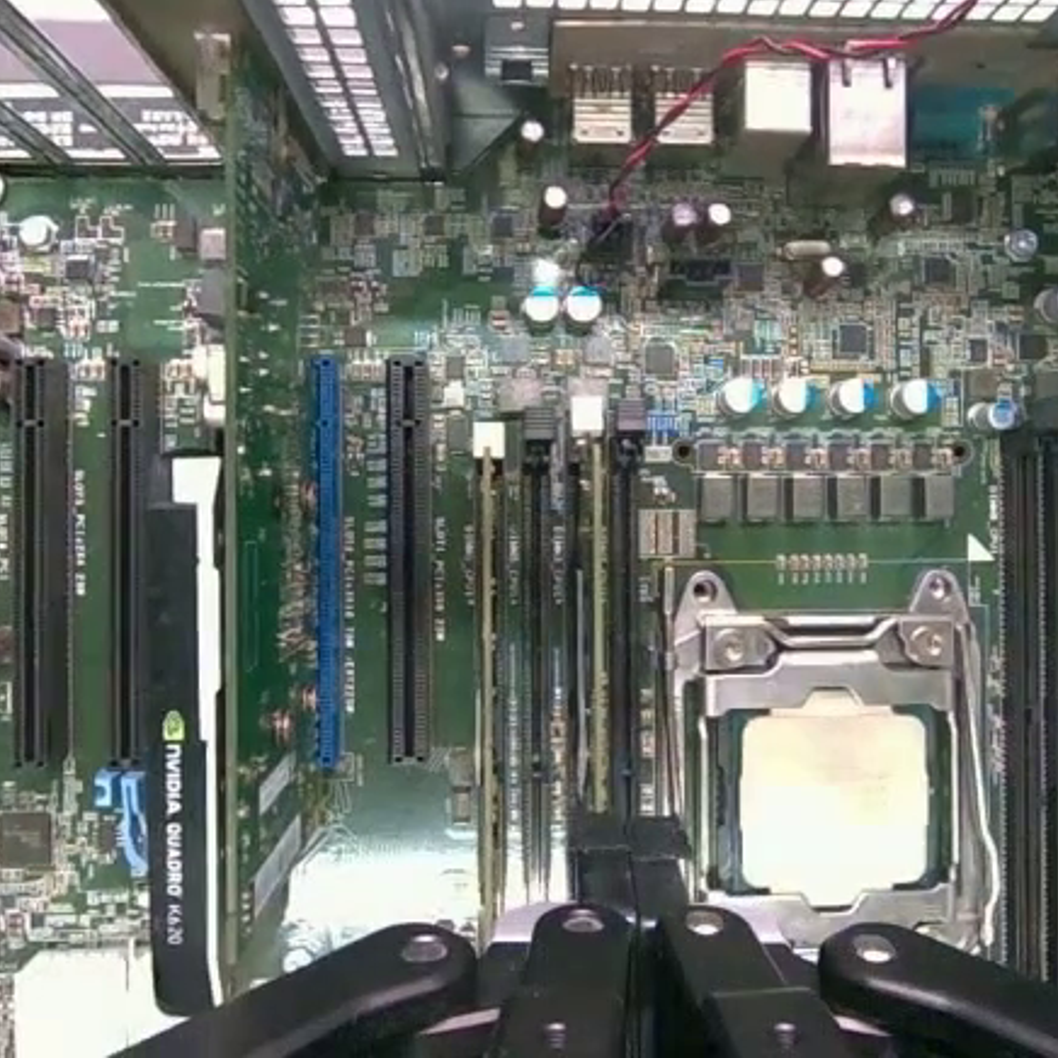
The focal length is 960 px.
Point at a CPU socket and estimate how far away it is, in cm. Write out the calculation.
Location: (835, 792)
Opposite edges: (675, 759), (983, 759)
Size in pixels = 983 - 675 = 308 px
True size ≈ 7.2 cm
Distance = focal length × true size / size in pixels = 960 × 7.2 / 308 = 22.4 cm
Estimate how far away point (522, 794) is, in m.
0.218
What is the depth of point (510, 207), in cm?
22.3
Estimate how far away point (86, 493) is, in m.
0.215
